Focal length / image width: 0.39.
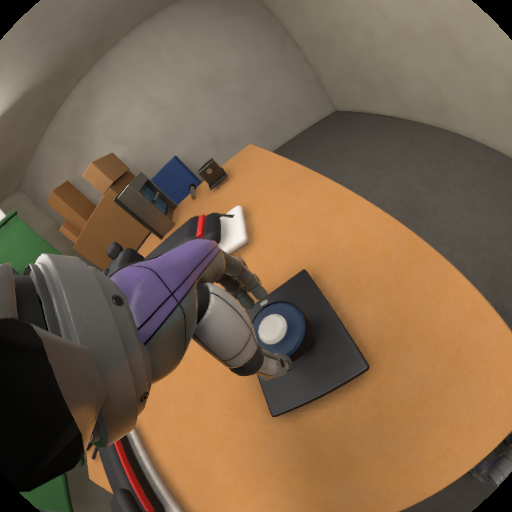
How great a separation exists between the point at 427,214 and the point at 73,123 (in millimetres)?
3736

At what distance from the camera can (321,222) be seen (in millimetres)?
344

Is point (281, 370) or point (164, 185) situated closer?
point (281, 370)

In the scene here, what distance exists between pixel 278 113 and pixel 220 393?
2.973 metres

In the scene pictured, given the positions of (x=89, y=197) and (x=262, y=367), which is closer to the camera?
(x=262, y=367)

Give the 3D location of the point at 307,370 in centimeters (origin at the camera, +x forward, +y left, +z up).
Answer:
(20.2, -5.9, -13.2)

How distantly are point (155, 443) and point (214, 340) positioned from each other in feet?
1.385

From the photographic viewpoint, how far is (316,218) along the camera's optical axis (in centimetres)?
35.6

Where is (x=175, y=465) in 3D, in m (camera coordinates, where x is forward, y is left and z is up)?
(0.199, 0.144, -0.375)

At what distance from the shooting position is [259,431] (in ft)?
0.635

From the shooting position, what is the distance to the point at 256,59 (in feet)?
5.616

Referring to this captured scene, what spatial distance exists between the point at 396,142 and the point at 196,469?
2231 millimetres

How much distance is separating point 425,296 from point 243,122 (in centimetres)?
276.5

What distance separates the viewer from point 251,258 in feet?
1.307

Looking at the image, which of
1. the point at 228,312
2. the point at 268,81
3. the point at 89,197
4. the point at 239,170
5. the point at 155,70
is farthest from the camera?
the point at 89,197

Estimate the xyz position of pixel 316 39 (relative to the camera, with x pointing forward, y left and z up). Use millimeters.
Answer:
(1337, -732, 2619)

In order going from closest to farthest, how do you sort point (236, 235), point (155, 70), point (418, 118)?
1. point (236, 235)
2. point (418, 118)
3. point (155, 70)

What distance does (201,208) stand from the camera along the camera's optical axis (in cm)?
73.0

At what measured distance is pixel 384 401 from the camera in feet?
0.470

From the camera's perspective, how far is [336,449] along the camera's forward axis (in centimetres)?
13.5

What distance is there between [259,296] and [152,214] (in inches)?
28.68

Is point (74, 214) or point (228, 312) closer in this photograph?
point (228, 312)

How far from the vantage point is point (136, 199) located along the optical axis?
68.5 centimetres
